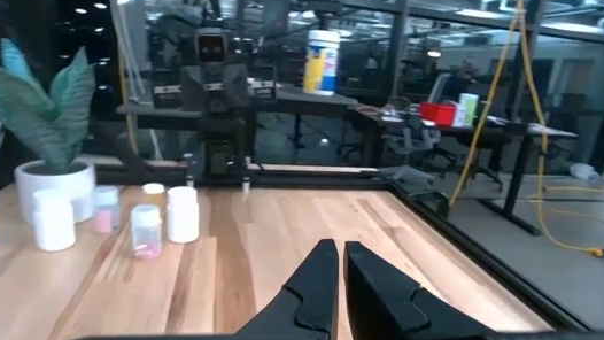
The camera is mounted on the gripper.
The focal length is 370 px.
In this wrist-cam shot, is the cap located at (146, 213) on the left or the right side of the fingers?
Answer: Left.
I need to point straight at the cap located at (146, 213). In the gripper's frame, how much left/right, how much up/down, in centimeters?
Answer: Left by 21.2 centimeters, then down by 13.0 centimeters.
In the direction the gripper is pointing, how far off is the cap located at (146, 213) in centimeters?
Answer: 31.7 centimeters.
